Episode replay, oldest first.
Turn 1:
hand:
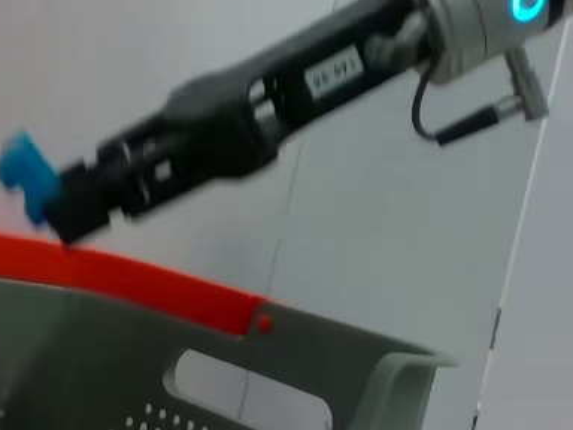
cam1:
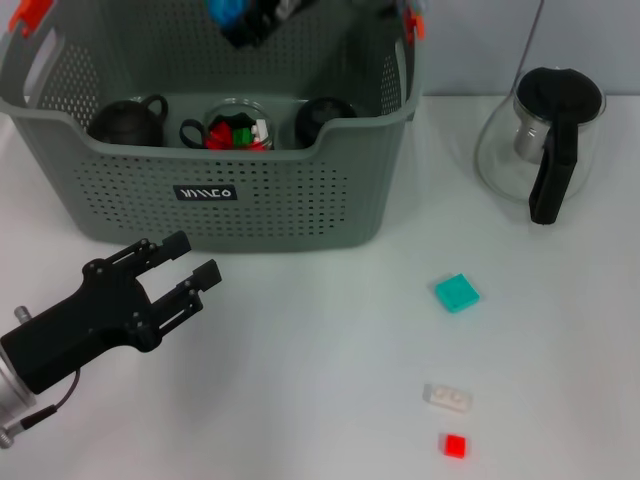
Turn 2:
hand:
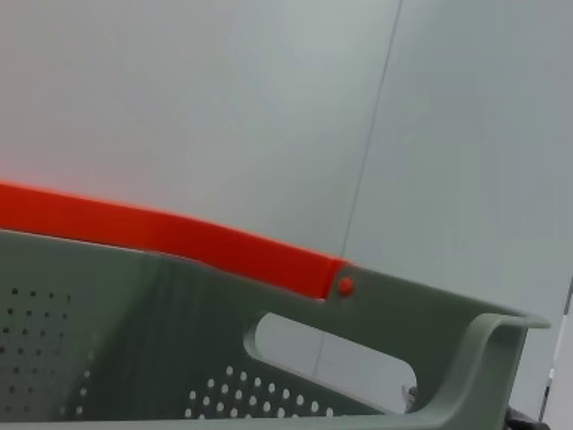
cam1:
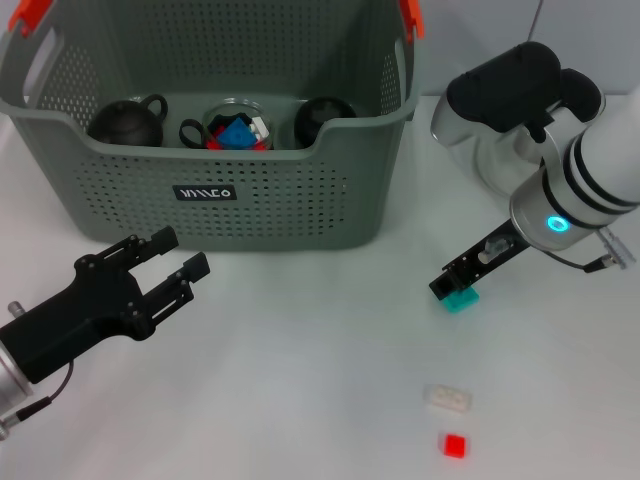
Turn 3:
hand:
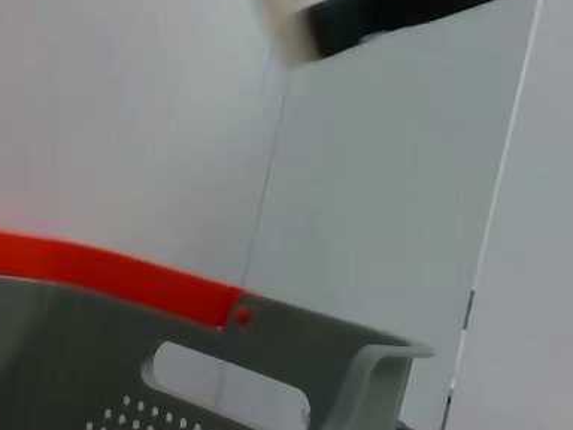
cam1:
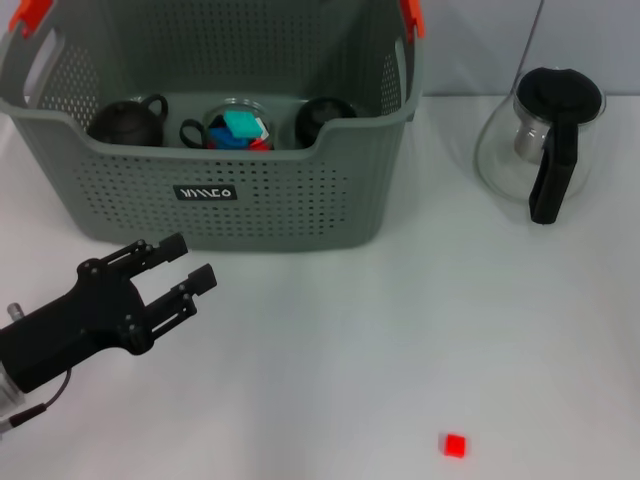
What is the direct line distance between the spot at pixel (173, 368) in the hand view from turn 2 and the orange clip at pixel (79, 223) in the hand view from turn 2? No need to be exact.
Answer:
96 mm
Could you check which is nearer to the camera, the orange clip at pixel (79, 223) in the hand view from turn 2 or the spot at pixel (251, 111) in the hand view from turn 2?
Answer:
the orange clip at pixel (79, 223) in the hand view from turn 2
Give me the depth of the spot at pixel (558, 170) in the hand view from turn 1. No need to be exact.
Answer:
955 mm
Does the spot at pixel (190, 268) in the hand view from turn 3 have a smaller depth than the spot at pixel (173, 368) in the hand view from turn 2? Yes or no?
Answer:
no
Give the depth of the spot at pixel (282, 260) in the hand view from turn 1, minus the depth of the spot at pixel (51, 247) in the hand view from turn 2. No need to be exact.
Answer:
206 mm
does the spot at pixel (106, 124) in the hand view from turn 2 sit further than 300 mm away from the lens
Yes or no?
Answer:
yes
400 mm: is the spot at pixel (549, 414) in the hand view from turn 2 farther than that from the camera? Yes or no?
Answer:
yes
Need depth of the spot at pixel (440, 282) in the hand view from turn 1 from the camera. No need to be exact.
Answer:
866 mm
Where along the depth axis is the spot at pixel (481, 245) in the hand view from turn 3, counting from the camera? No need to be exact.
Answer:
976 mm
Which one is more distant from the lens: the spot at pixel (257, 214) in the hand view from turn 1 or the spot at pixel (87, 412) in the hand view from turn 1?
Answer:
the spot at pixel (257, 214) in the hand view from turn 1
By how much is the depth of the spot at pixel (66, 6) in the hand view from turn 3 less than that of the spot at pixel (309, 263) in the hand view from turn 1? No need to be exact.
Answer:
195 mm
